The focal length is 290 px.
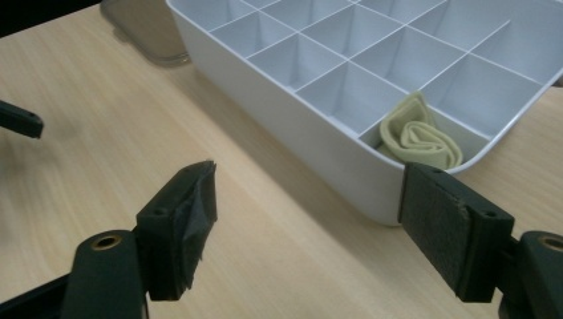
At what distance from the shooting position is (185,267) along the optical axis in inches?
2.81

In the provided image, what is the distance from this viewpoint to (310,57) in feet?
0.894

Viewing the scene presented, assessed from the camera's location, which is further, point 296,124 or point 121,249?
point 296,124

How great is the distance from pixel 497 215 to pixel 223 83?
9.70 inches

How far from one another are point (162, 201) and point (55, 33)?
0.470 metres

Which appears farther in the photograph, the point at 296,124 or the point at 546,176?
the point at 546,176

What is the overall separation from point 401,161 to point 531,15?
0.199m

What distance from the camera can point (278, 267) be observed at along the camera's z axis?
0.197 metres

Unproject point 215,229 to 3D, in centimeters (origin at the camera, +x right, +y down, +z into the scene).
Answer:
(-4.9, 5.2, 21.6)

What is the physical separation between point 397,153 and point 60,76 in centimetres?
38.0

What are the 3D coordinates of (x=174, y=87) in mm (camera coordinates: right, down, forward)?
(-117, -79, 317)

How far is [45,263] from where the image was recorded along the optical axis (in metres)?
0.206

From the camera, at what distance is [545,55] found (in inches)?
9.93

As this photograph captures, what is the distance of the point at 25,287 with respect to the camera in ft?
0.647

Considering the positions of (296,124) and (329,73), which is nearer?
(296,124)

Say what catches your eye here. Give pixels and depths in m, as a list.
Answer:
- tray wall (319,142): 0.192 m

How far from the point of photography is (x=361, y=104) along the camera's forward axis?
25.1 centimetres

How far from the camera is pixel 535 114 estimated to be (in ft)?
0.881
